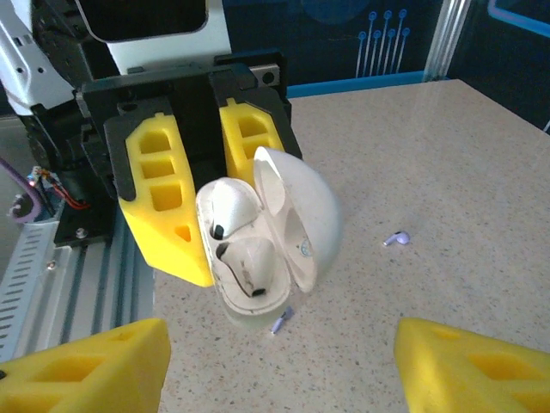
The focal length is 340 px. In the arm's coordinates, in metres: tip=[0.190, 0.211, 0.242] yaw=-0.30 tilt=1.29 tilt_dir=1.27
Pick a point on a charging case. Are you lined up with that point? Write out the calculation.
Charging case: at (298, 217)
Spot straight below the gripper: (281, 335)
Error right in the image: about 0.005 m
Error up in the image: about 0.021 m
Image right, in the arm's axes = (cos(yaw), sin(yaw)) = (cos(-0.30), sin(-0.30)) = (0.955, -0.296)
Image up, in the arm's axes = (-sin(yaw), cos(yaw)) = (0.296, 0.955)
Move = error right * image right + error up * image up = 0.005 * (0.955, -0.296) + 0.021 * (0.296, 0.955) = (0.011, 0.019) m
New position = tip + move = (0.190, 0.211) + (0.011, 0.019) = (0.201, 0.230) m
Length of the move = sqrt(0.011^2 + 0.019^2) = 0.022 m
Lined up (within 0.02 m)? 0.022 >= 0.02, so no
